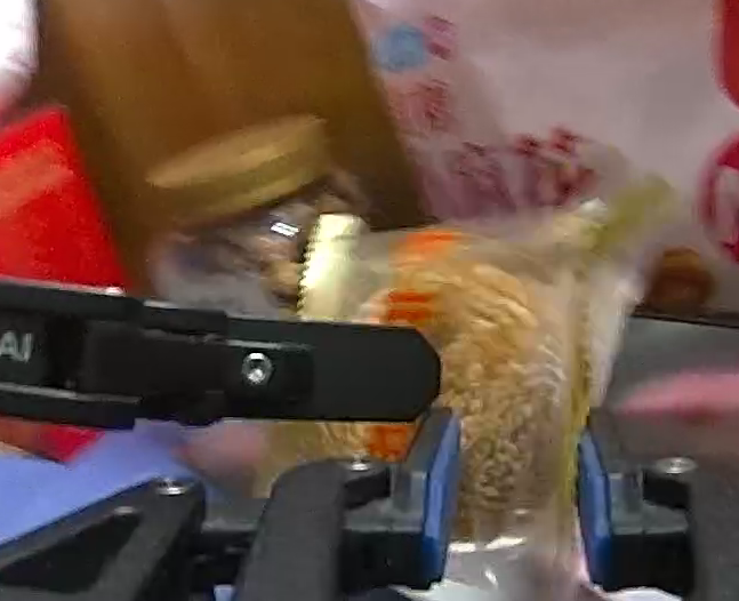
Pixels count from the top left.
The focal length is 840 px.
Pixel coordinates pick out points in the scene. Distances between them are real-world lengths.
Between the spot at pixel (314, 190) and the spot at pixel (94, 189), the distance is 0.234 meters.
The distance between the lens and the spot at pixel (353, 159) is 0.424 meters.
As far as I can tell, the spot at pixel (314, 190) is 0.380 meters from the camera.
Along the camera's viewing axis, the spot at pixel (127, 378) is 0.117 meters out.
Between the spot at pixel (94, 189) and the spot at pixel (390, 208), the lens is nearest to the spot at pixel (390, 208).
